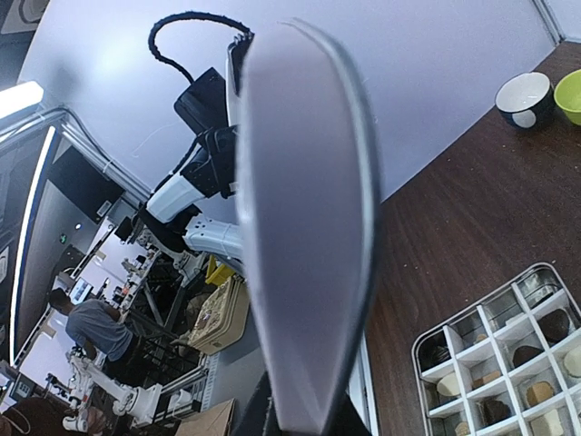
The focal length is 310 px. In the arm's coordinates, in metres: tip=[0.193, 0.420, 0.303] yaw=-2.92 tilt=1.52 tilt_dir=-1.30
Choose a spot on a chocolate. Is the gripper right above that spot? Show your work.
Chocolate: at (554, 324)
Spot straight below the gripper: below the picture
Offset right in the picture ≈ 0.109 m
Offset up in the picture ≈ 0.087 m
Picture right, in the arm's axes = (cos(yaw), sin(yaw)) = (cos(-2.92), sin(-2.92)) = (-0.976, -0.220)
Picture up, in the arm's axes = (-sin(yaw), cos(yaw)) = (0.220, -0.976)
Move = offset right × picture right + offset up × picture up = 0.109 × (-0.976, -0.220) + 0.087 × (0.220, -0.976) = (-0.087, -0.109) m
Goal = tip + move = (0.193, 0.420) + (-0.087, -0.109) = (0.106, 0.311) m
Distance to move = √((-0.087)² + (-0.109)²) = 0.139 m
Lined up (within 0.02 m)? 0.139 ≥ 0.02, so no
